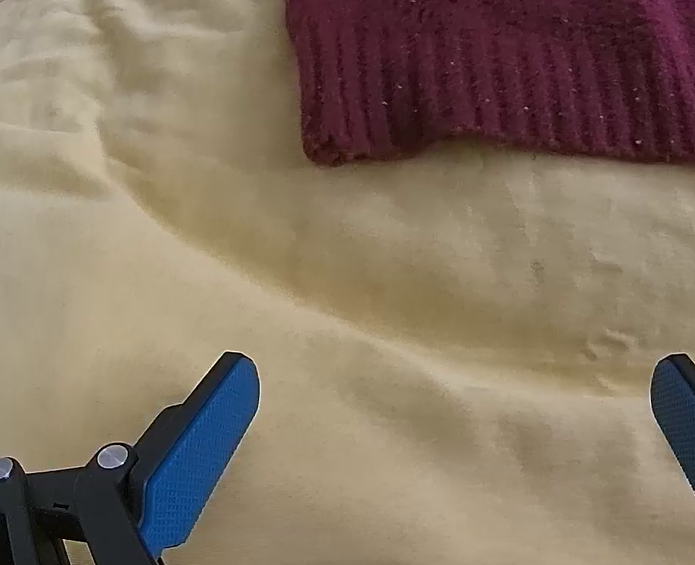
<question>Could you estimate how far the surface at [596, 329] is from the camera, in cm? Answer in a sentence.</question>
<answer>It's roughly 16.5 centimetres from the lens.</answer>
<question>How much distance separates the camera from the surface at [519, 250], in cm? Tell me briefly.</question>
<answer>Roughly 17.7 centimetres from the viewpoint.</answer>
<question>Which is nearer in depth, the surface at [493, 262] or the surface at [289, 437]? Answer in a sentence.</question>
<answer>The surface at [289, 437] is closer.</answer>
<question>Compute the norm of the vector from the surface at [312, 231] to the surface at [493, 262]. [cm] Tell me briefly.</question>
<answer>Around 7.4 centimetres, point to point.</answer>
